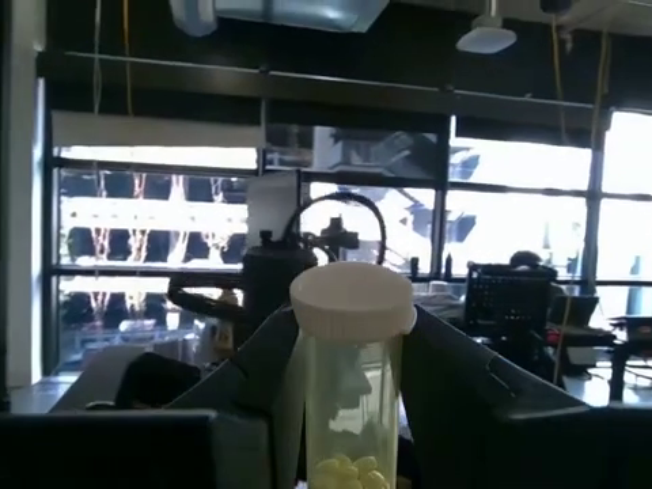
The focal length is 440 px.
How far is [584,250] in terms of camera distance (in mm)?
4039

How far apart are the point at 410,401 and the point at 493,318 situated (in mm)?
2364

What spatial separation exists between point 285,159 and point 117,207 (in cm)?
135.9

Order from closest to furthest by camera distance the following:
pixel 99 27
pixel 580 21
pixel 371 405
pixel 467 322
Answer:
pixel 371 405 < pixel 467 322 < pixel 99 27 < pixel 580 21

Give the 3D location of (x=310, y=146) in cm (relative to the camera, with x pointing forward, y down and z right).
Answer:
(356.2, -79.5, -12.8)

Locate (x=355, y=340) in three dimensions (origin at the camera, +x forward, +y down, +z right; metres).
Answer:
(0.087, 0.019, 0.006)

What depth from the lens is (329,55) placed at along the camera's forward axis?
344.0 cm

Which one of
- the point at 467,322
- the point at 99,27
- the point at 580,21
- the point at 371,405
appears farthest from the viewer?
the point at 580,21

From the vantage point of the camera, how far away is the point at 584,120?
12.763ft

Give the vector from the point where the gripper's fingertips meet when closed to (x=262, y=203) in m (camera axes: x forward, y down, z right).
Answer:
(0.253, -0.053, -0.059)

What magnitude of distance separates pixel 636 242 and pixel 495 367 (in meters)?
4.95

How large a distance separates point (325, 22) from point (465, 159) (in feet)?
5.32

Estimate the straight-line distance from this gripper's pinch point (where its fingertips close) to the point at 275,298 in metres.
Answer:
0.23

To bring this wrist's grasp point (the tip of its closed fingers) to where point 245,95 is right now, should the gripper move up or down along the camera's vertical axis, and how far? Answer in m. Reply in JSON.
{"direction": "up", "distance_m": 1.165}

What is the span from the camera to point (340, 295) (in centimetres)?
9.0

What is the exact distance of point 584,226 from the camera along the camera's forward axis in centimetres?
402.7

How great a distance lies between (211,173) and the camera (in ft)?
11.26

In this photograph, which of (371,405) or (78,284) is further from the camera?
(78,284)

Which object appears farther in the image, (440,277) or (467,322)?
(440,277)

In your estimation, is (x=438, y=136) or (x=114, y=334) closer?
(x=114, y=334)

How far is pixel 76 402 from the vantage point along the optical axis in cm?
101.3

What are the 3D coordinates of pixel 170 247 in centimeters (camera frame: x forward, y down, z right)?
(341.8, 2.7, -122.2)

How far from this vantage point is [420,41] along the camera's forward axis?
11.674ft

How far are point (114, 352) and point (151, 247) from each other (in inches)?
84.33

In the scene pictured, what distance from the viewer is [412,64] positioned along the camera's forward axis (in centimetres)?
356.3

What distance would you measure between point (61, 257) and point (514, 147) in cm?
380.5

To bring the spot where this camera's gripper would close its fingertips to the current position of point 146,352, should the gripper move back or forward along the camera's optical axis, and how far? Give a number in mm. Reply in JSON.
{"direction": "forward", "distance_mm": 1255}
